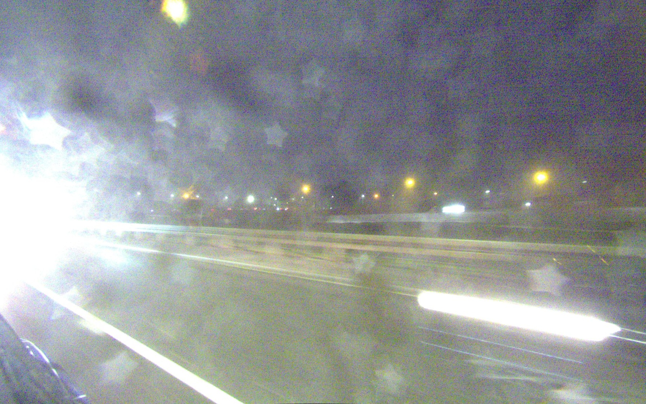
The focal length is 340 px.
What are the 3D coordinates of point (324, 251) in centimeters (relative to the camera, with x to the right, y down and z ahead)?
(21, 147, 1003)

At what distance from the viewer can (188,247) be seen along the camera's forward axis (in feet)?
34.9

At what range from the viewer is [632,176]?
35.5 feet

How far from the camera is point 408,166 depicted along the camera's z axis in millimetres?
13301

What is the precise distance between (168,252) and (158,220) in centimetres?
1276

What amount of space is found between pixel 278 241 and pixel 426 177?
6.91 meters

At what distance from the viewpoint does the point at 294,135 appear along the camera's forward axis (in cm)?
244

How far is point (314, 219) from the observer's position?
15.4m

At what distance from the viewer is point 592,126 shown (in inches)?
419

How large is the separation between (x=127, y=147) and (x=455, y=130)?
17357mm

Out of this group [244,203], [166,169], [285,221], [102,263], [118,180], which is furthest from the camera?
[118,180]

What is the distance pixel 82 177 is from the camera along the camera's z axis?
154 feet

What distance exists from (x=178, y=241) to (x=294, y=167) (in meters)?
10.4

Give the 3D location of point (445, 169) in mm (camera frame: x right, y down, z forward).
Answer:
(5042, -1200, 13235)

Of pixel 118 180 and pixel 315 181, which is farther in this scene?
pixel 118 180

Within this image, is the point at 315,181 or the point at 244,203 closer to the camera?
the point at 244,203

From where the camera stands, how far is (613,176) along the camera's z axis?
10066mm

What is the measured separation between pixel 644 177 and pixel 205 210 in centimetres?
1822

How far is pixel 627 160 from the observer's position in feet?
35.2

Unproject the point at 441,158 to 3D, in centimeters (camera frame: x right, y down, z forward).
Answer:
(486, -161, 1323)

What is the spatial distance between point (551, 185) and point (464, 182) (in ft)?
8.95

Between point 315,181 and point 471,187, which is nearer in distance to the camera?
point 471,187

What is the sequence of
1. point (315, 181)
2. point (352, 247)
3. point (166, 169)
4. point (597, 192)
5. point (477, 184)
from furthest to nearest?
point (166, 169)
point (315, 181)
point (477, 184)
point (597, 192)
point (352, 247)
